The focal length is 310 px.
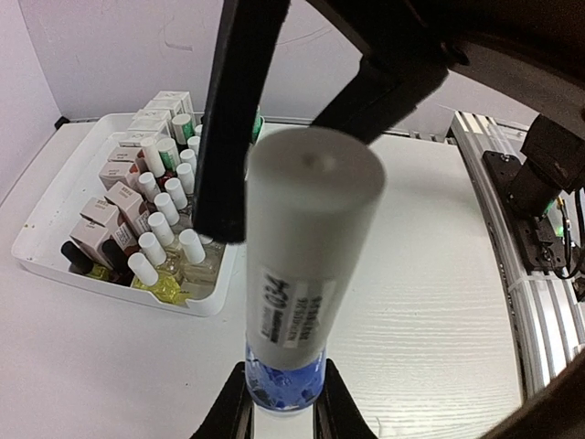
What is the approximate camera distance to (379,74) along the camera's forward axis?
0.07m

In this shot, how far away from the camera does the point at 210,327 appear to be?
263 millimetres

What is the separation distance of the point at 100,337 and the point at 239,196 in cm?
27.4

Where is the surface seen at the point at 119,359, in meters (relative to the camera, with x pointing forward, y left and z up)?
(0.238, 0.151, -0.134)

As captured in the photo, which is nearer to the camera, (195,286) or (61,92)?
(195,286)

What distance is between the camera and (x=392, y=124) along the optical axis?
0.265 ft

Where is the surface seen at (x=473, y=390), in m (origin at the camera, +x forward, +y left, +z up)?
(0.216, -0.173, -0.160)

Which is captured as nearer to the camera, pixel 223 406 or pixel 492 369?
pixel 223 406

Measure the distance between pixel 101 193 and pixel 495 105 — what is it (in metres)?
0.62

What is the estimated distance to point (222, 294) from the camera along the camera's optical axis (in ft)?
0.88

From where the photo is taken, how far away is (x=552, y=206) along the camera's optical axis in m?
0.34

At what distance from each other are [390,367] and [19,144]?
64.9cm

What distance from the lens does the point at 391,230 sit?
1.079 feet

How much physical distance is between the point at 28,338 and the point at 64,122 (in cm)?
45.4

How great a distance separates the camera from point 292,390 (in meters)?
0.06

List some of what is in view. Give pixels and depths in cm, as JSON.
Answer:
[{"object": "polish bottle", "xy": [283, 380], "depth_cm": 6.1}, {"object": "tall white cap", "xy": [306, 239], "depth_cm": 3.7}]

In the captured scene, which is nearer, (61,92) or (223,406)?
(223,406)

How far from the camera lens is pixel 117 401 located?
213 millimetres
